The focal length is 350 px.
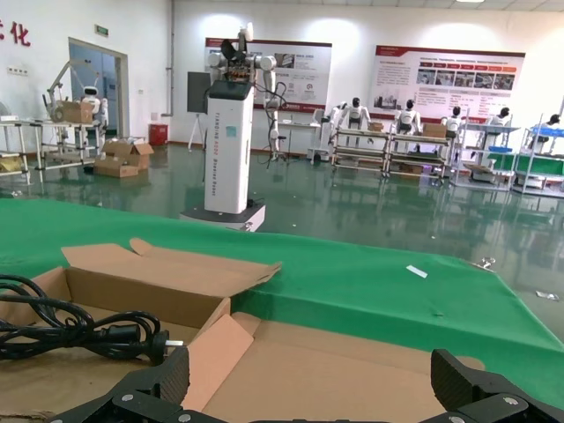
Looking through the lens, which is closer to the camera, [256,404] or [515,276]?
[256,404]

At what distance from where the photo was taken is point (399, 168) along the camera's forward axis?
230.19 inches

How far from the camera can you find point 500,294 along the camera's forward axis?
0.585m

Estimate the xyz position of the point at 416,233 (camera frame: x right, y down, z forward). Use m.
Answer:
(1.272, 0.188, 3.309)

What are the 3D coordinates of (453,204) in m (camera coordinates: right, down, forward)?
(2.193, -0.124, 4.447)

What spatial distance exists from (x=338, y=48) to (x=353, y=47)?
26.2 cm

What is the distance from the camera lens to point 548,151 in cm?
495.7

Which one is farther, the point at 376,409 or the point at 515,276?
the point at 515,276

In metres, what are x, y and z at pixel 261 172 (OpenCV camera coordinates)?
(-0.353, -0.644, 5.404)

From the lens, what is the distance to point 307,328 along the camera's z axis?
18.73 inches

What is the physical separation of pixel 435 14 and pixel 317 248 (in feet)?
21.247

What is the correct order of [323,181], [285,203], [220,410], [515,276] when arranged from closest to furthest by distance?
1. [220,410]
2. [515,276]
3. [285,203]
4. [323,181]

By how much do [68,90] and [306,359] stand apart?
6.139 metres

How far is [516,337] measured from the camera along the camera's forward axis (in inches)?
18.23

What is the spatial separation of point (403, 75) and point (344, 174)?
2.105 metres

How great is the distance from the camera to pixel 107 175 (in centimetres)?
472.3

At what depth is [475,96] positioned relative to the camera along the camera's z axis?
5.833 meters

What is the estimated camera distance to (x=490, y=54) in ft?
18.459

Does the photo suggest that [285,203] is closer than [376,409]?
No

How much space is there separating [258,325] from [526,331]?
376 mm

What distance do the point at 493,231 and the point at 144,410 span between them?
159.72 inches

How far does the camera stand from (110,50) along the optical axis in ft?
18.848

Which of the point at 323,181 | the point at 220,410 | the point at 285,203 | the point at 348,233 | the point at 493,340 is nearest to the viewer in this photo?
the point at 220,410
